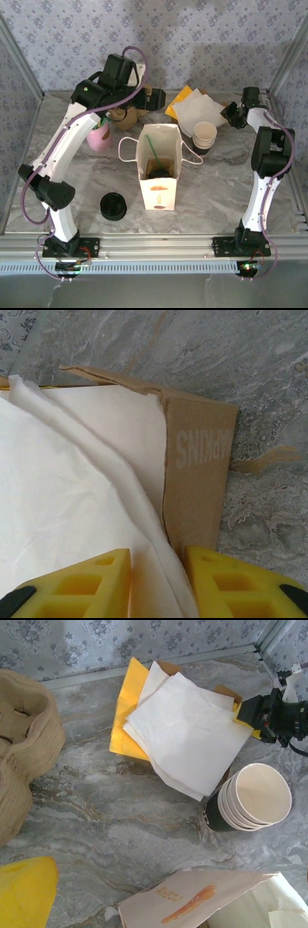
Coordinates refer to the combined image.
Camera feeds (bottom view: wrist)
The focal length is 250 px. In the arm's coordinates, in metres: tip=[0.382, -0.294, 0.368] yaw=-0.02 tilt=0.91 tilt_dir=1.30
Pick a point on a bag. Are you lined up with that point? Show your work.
Bag: at (187, 902)
Going straight down, the gripper lands at: (114, 882)
Gap right in the image ~ 0.047 m
Gap up in the image ~ -0.018 m
Image right, in the arm's axes = (cos(yaw), sin(yaw)) = (cos(-0.02), sin(-0.02)) = (1.000, -0.020)
Image up, in the arm's axes = (-sin(yaw), cos(yaw)) = (0.020, 1.000)
Move = gap right * image right + gap up * image up = 0.047 * (1.000, -0.020) + (-0.018) * (0.020, 1.000) = (0.047, -0.019) m
Target = tip + move = (0.382, -0.294) + (0.047, -0.019) = (0.429, -0.313) m
Distance to move = sqrt(0.047**2 + (-0.019)**2) = 0.051 m
Lined up (within 0.02 m)? 0.051 >= 0.02, so no
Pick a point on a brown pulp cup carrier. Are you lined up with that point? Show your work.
Brown pulp cup carrier: at (1, 748)
Going straight down, the gripper lands at: (114, 882)
Gap right in the image ~ -0.154 m
Gap up in the image ~ 0.140 m
Image right, in the arm's axes = (cos(yaw), sin(yaw)) = (cos(-0.02), sin(-0.02)) = (1.000, -0.020)
Image up, in the arm's axes = (-sin(yaw), cos(yaw)) = (0.020, 1.000)
Move = gap right * image right + gap up * image up = -0.154 * (1.000, -0.020) + 0.140 * (0.020, 1.000) = (-0.151, 0.143) m
Target = tip + move = (0.382, -0.294) + (-0.151, 0.143) = (0.231, -0.151) m
Distance to move = sqrt((-0.151)**2 + 0.143**2) = 0.208 m
Lined up (within 0.02 m)? 0.208 >= 0.02, so no
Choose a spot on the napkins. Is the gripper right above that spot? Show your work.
Napkins: at (185, 732)
Going straight down, the gripper lands at: (114, 882)
Gap right in the image ~ 0.101 m
Gap up in the image ~ 0.265 m
Image right, in the arm's axes = (cos(yaw), sin(yaw)) = (cos(-0.02), sin(-0.02)) = (1.000, -0.020)
Image up, in the arm's axes = (-sin(yaw), cos(yaw)) = (0.020, 1.000)
Move = gap right * image right + gap up * image up = 0.101 * (1.000, -0.020) + 0.265 * (0.020, 1.000) = (0.106, 0.263) m
Target = tip + move = (0.382, -0.294) + (0.106, 0.263) = (0.488, -0.031) m
Distance to move = sqrt(0.106**2 + 0.263**2) = 0.284 m
Lined up (within 0.02 m)? 0.284 >= 0.02, so no
